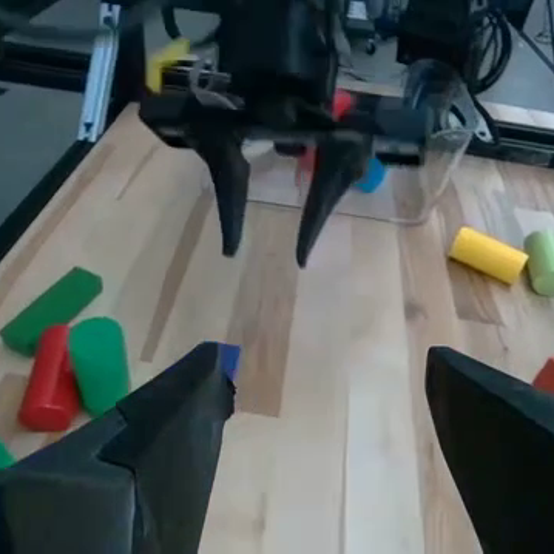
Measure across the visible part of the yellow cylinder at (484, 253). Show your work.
Physical span ≈ 6.0 cm
Edge pixels: (454, 239), (520, 270)
Apparent span = √((520 − 454)² + (270 − 239)²) = 73 px
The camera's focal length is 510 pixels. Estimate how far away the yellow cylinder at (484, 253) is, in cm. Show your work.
Depth = focal length × physical span / apparent span = 510 × 6.0 / 73 = 41.9 cm
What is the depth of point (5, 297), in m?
0.363
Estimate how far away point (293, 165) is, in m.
0.544
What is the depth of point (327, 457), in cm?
30.2
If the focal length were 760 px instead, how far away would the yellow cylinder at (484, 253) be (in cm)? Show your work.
Depth = focal length × physical span / apparent span = 760 × 6.0 / 73 = 62.5 cm
